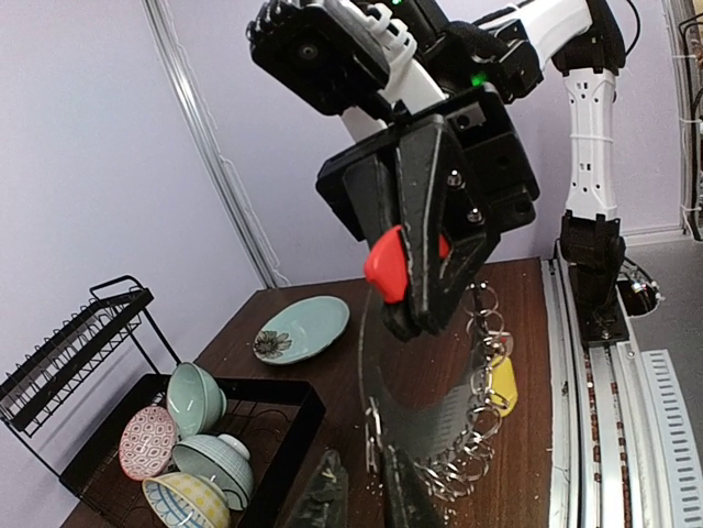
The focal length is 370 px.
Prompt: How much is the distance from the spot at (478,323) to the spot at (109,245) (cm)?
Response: Approximately 69.3 centimetres

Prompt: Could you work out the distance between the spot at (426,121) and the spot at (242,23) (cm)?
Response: Approximately 74.6 centimetres

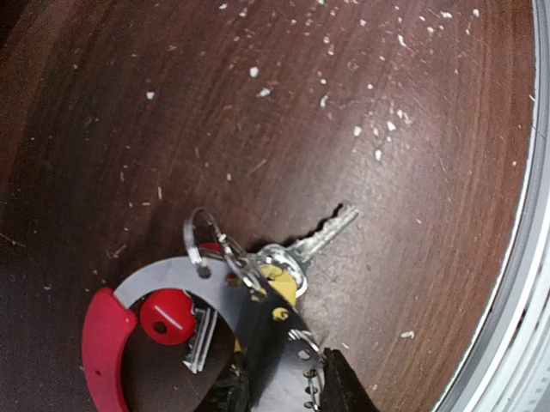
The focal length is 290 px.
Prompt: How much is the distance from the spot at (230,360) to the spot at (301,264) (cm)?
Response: Approximately 4.5 centimetres

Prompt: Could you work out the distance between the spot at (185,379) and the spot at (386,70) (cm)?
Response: Approximately 16.3 centimetres

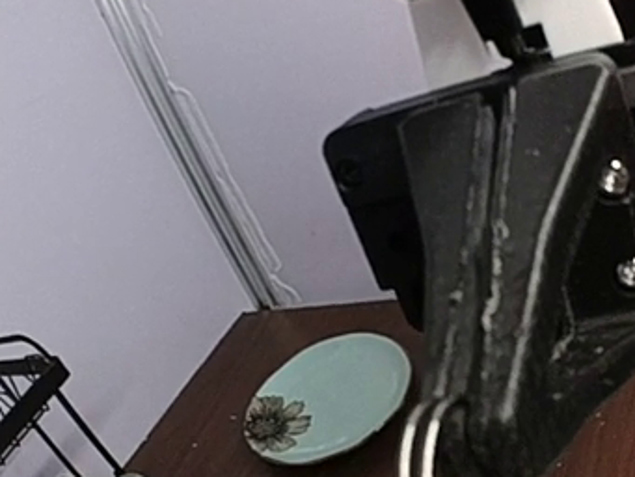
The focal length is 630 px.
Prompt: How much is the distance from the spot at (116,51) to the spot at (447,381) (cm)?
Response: Approximately 85.6 centimetres

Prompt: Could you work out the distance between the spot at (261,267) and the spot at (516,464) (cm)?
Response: Approximately 90.9 centimetres

